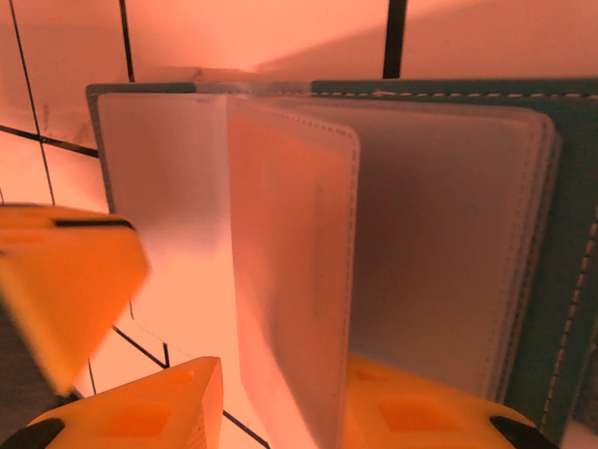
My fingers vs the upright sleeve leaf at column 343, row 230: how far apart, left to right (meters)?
right: 0.011
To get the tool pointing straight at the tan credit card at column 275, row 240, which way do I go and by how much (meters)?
right: 0.000; up: 0.027
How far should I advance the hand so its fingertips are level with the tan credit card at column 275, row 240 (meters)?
0.013
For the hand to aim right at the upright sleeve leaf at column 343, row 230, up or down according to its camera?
up
